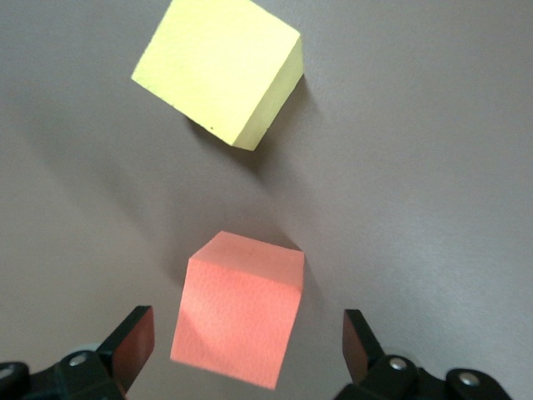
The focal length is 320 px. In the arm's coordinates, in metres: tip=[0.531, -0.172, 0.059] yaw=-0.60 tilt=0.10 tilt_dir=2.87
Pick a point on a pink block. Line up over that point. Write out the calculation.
Pink block: at (241, 296)
Where the gripper would land: (250, 322)
Offset right in the image ≈ -0.004 m
Offset up in the image ≈ 0.014 m
Image right, in the arm's axes = (cos(yaw), sin(yaw)) = (cos(-0.60), sin(-0.60)) = (0.825, -0.565)
Image up, in the arm's axes = (-sin(yaw), cos(yaw)) = (0.565, 0.825)
Move = offset right × image right + offset up × image up = -0.004 × (0.825, -0.565) + 0.014 × (0.565, 0.825) = (0.005, 0.014) m
New position = tip + move = (0.531, -0.172) + (0.005, 0.014) = (0.536, -0.158) m
Length of the move = √(0.005² + 0.014²) = 0.015 m
Lined up already (within 0.02 m)? 0.015 < 0.02, so yes
